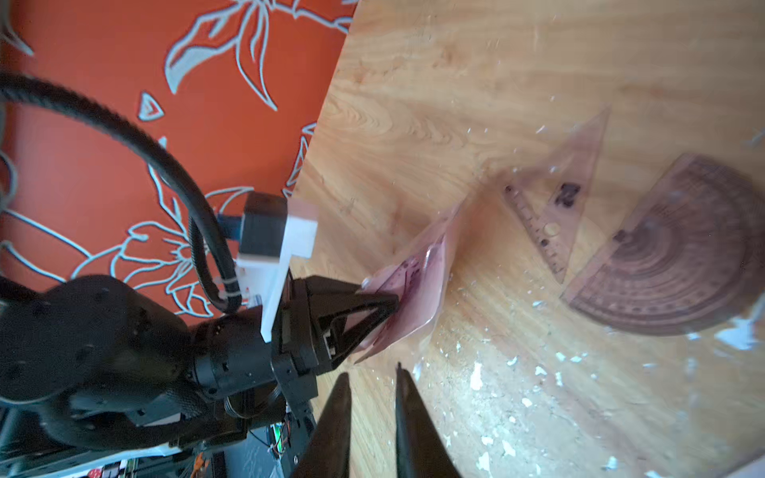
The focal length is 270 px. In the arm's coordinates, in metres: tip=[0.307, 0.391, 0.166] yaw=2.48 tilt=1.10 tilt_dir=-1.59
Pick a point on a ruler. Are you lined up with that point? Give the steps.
Ruler: at (551, 228)
Where the gripper would land if it went straight down: (536, 361)
Offset right in the image ≈ 0.025 m
Offset up in the image ≈ 0.084 m
Image right, in the arm's axes = (cos(yaw), sin(yaw)) = (cos(2.48), sin(2.48)) = (-0.789, 0.614)
Image up, in the arm's axes = (-sin(yaw), cos(yaw)) = (-0.614, -0.789)
Move = offset right × image right + offset up × image up = 0.025 × (-0.789, 0.614) + 0.084 × (-0.614, -0.789) = (-0.071, -0.051) m
New position = tip + move = (0.307, 0.391) + (-0.071, -0.051) = (0.236, 0.340) m
Length of the move = √((-0.071)² + (-0.051)²) = 0.087 m
Lined up (within 0.02 m)? 0.087 ≥ 0.02, so no
